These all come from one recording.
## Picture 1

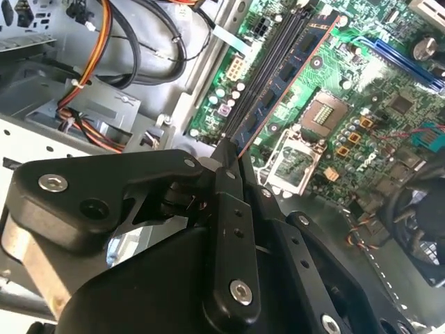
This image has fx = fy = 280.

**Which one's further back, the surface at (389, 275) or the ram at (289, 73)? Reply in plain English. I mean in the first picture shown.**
Probably the surface at (389, 275).

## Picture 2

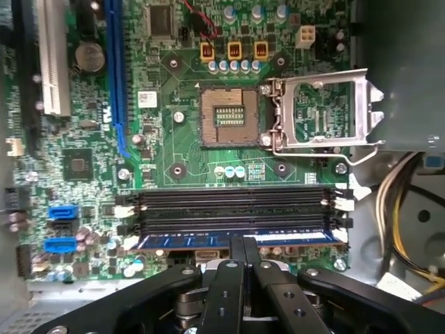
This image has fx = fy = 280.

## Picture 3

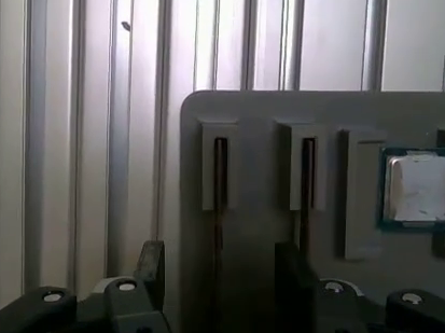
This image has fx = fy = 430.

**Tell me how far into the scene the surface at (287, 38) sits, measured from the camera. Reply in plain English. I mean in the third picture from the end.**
24.4 cm or so.

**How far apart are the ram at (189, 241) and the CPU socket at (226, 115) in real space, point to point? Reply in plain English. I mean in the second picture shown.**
Straight line: 9.1 cm.

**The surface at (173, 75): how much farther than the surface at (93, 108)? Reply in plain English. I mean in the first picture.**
3.7 cm, approximately.

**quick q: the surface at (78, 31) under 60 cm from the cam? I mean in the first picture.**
Yes.

